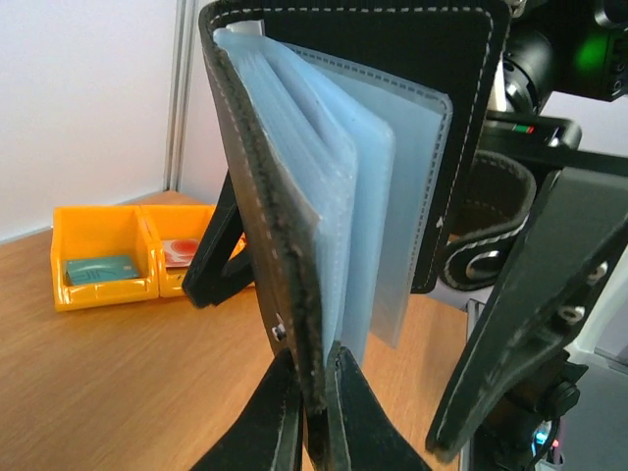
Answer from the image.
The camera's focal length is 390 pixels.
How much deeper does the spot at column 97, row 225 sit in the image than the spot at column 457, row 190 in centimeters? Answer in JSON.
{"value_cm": 48}
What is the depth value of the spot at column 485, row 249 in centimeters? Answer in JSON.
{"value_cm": 12}
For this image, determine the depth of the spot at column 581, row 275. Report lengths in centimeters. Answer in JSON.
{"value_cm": 9}
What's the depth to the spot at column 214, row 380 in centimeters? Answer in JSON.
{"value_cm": 45}
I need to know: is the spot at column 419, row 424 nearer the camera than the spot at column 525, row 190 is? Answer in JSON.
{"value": false}
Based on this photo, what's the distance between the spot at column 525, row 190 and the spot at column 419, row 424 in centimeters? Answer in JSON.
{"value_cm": 43}
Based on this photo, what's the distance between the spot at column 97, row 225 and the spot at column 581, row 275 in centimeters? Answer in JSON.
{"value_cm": 63}
